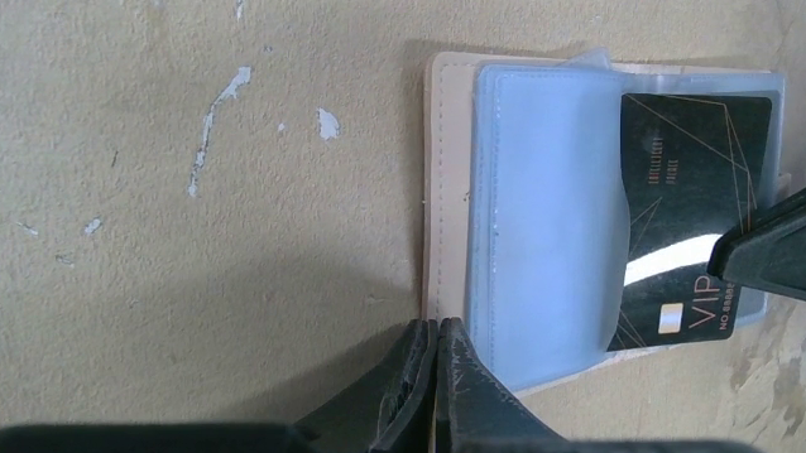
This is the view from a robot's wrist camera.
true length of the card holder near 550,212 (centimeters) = 9.4
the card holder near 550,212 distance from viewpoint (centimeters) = 15.8
